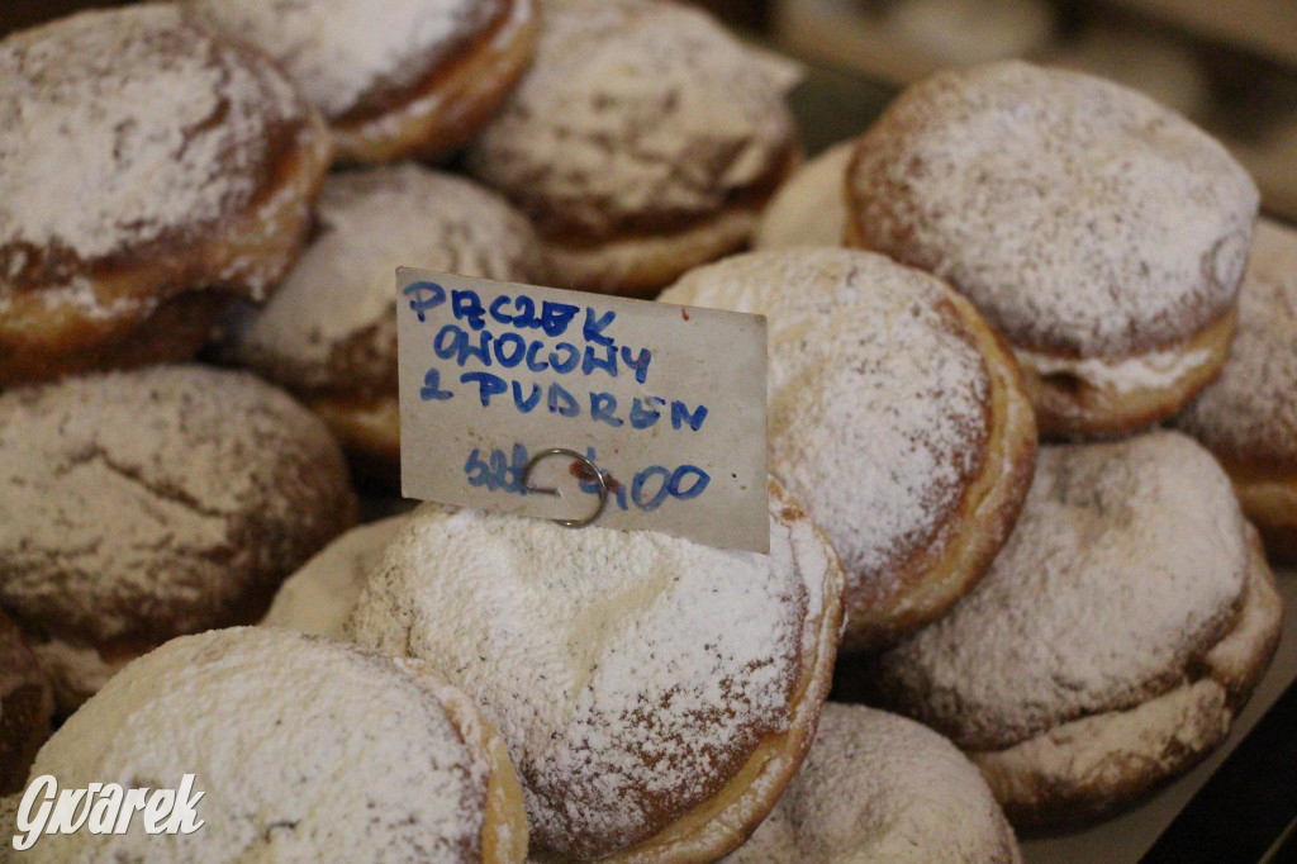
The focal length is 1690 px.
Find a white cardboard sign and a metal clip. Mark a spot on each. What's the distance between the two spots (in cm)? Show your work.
White cardboard sign: at (584, 406), depth ≈ 32.5 cm
Metal clip: at (554, 492), depth ≈ 33.4 cm
Difference in the image plane ≈ 1.8 cm
Depth difference = 33.4 − 32.5 = 0.9 cm
Straight-line distance = √(difference in the image plane² + depth difference²) = √(1.8² + 0.9²) = 2.0 cm
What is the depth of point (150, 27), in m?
0.449
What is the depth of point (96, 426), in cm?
42.9
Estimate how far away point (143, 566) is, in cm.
41.3
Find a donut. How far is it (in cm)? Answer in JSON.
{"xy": [622, 669], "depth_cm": 31.9}
